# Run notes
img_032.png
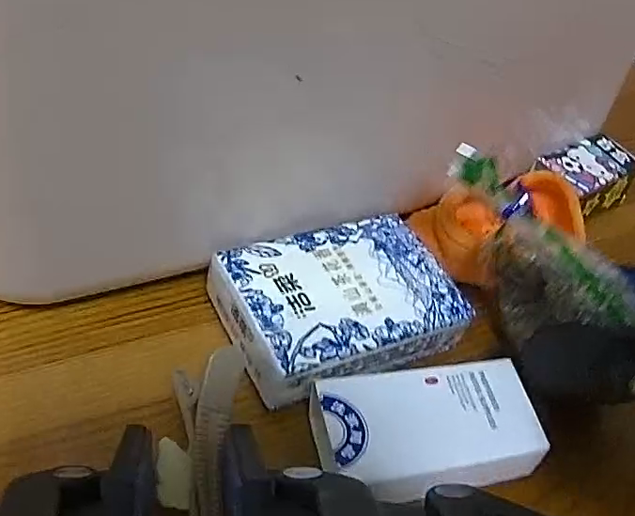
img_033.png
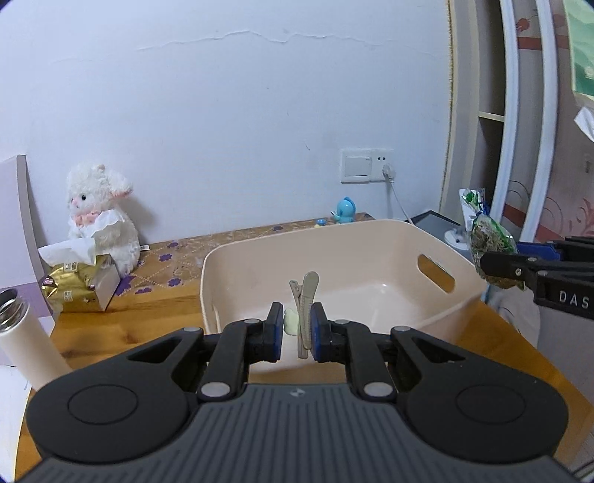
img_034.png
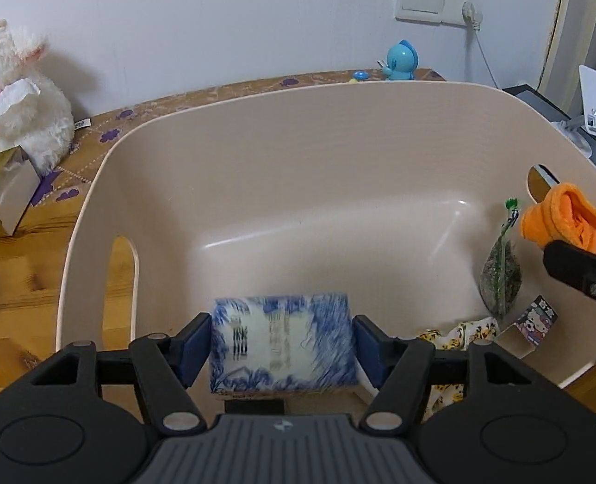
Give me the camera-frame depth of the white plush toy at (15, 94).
0.278 m.
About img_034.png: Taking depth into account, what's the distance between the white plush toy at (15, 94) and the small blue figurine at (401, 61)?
0.507 m.
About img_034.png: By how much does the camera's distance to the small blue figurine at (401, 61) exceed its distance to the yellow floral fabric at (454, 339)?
0.227 m.
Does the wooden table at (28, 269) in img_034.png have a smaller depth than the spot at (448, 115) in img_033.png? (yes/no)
Yes.
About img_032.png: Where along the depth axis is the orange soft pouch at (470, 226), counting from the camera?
0.212 m.
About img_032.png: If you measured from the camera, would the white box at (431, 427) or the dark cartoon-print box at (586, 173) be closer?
The white box.
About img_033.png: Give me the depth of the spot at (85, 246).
0.370 m.
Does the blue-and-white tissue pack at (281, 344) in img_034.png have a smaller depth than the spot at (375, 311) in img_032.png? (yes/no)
Yes.
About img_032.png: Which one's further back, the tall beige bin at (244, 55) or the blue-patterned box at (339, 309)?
The blue-patterned box.
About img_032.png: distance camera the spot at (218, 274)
0.197 m.
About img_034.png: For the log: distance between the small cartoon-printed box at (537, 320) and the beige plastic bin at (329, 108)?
0.204 m.
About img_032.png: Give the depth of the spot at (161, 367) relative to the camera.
0.189 m.
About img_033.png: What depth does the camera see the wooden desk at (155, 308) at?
0.397 m.
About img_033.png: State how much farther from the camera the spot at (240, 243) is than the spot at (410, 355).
0.266 m.
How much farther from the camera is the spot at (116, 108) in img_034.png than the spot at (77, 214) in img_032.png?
0.288 m.
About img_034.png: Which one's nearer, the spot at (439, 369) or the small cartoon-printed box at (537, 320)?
The spot at (439, 369).
